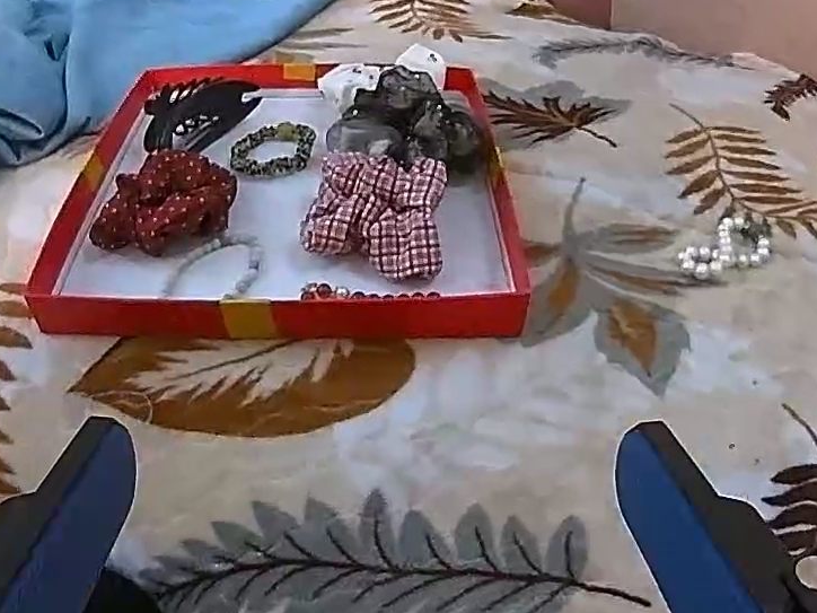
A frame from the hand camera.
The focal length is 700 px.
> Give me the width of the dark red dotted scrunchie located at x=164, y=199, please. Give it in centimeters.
The dark red dotted scrunchie located at x=164, y=199: about 7.3 centimeters.
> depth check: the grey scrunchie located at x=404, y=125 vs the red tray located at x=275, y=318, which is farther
Looks like the grey scrunchie.
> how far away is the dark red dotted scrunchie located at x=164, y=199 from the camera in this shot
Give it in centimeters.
The dark red dotted scrunchie located at x=164, y=199 sits about 39.3 centimeters away.
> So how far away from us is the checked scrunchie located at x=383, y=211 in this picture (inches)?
15.0 inches or so.
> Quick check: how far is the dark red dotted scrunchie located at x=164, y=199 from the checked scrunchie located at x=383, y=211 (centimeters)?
My estimate is 12.8 centimeters.
